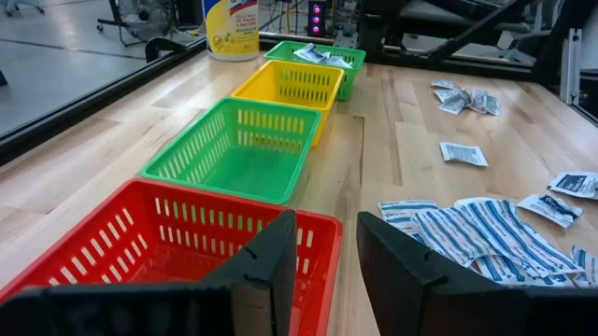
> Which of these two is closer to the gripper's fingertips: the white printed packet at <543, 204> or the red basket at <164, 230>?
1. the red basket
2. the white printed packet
1
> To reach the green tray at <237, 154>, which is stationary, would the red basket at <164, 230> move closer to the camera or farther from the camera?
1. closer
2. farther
2
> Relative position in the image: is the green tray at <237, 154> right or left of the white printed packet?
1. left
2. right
1
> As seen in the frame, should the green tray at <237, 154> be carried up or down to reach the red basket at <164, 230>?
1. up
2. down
2
